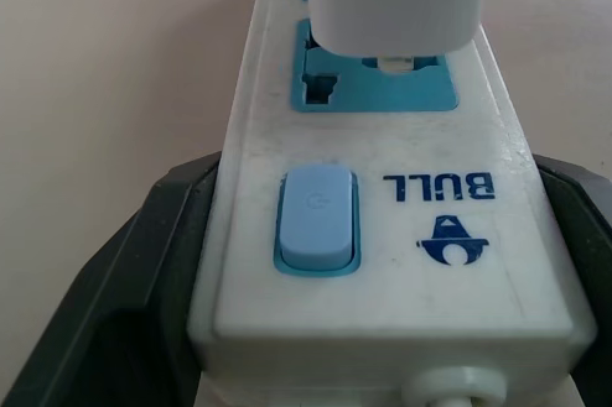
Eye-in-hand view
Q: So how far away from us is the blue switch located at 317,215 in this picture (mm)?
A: ~75 mm
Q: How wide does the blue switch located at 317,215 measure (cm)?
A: ~1 cm
